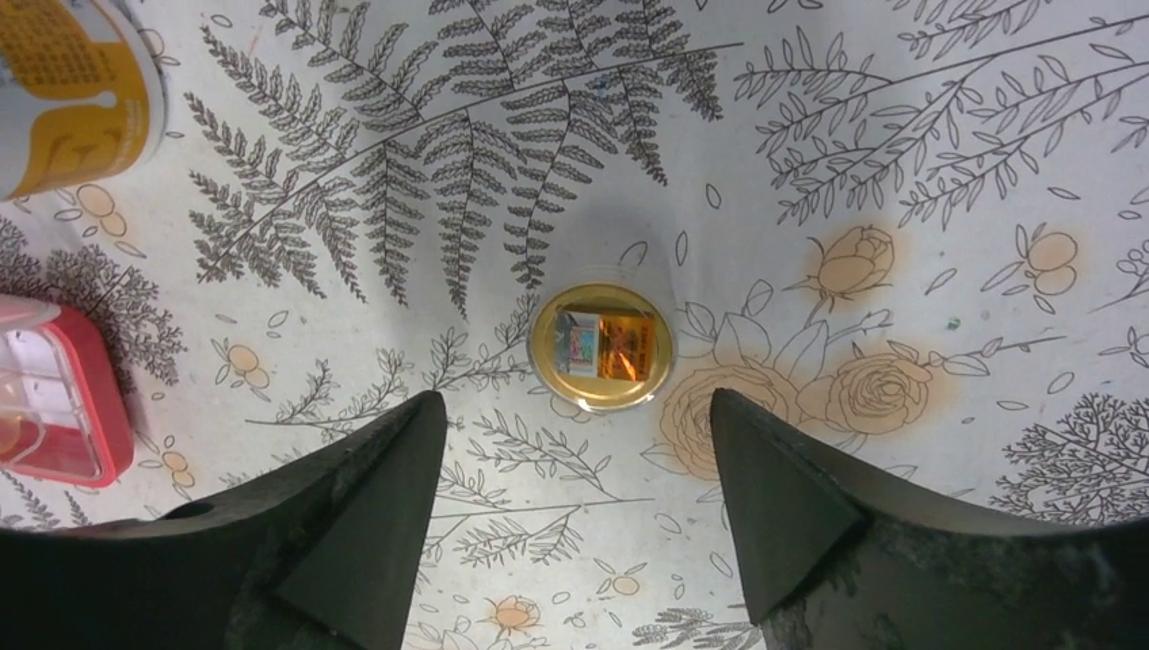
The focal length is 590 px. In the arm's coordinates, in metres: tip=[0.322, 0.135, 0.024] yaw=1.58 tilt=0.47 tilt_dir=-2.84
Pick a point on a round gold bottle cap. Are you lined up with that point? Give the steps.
Round gold bottle cap: at (600, 332)
Going straight down, the gripper lands at: (581, 388)
Offset right in the image: about 0.005 m
Offset up in the image: about 0.017 m
Image right, in the arm's axes = (cos(yaw), sin(yaw)) = (cos(1.58), sin(1.58)) = (-0.009, 1.000)
Image up, in the arm's axes = (-sin(yaw), cos(yaw)) = (-1.000, -0.009)
Move = offset right * image right + offset up * image up = 0.005 * (-0.009, 1.000) + 0.017 * (-1.000, -0.009) = (-0.017, 0.005) m
Goal = tip + move = (0.322, 0.135) + (-0.017, 0.005) = (0.305, 0.140) m
Distance to move = sqrt((-0.017)^2 + 0.005^2) = 0.018 m
Lined up (within 0.02 m)? 0.018 < 0.02, so yes
